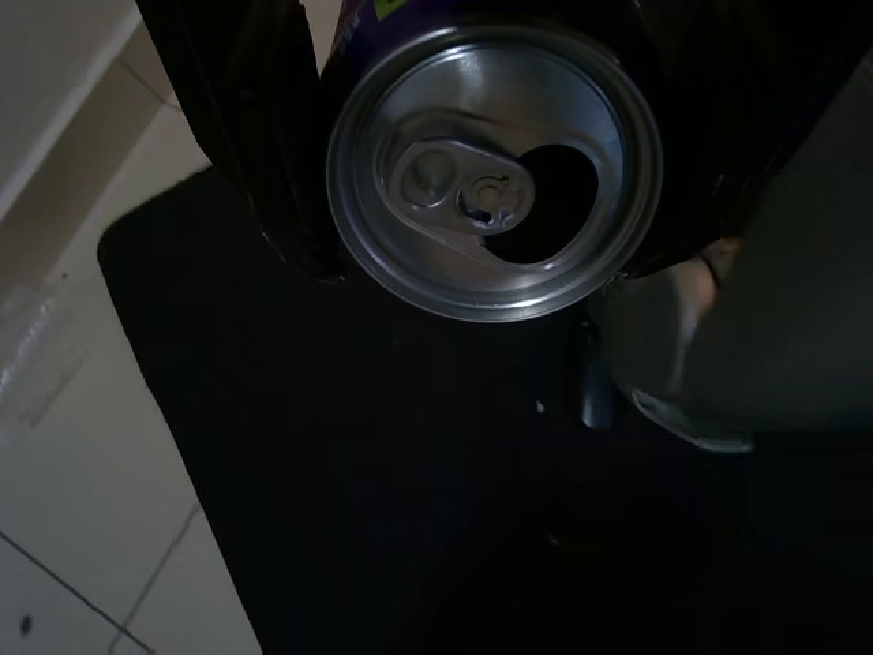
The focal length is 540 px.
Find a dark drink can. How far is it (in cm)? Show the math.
Pixel: (495, 169)
Endpoints: (328, 161), (662, 161)
Apparent size = 662 − 328 = 334 px
Real size ≈ 4.9 cm
Distance from the camera = focal length × real size ÷ apparent size = 540 × 4.9 ÷ 334 = 7.9 cm
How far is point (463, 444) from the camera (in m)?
0.581
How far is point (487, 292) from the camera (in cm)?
9.7
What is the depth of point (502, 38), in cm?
6.8
